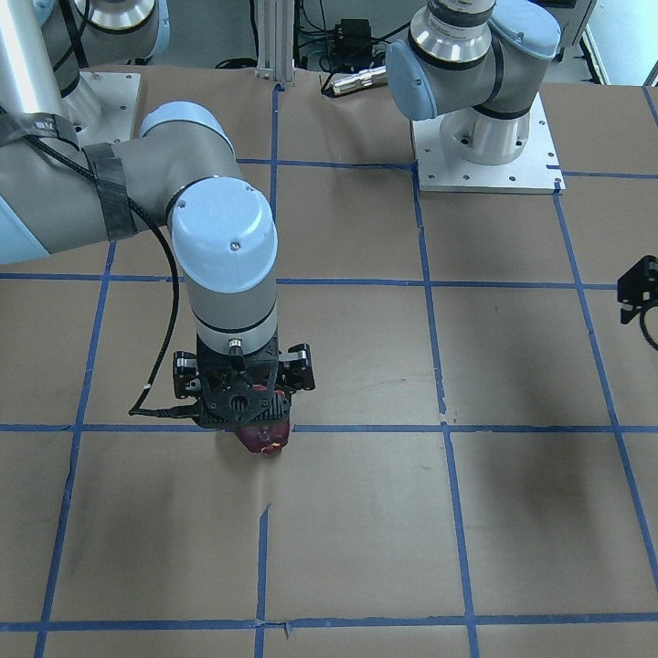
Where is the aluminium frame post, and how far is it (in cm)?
(276, 19), 108.9 cm
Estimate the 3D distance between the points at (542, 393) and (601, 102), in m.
0.65
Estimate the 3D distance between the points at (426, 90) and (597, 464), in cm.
56.6
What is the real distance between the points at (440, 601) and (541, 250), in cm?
57.2
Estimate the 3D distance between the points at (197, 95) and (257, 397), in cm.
79.2
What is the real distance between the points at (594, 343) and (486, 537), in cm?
34.6
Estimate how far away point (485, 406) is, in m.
0.88
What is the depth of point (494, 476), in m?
0.83
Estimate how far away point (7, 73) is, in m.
0.50
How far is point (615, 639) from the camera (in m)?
0.74
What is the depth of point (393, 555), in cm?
77.7
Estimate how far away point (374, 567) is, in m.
0.77
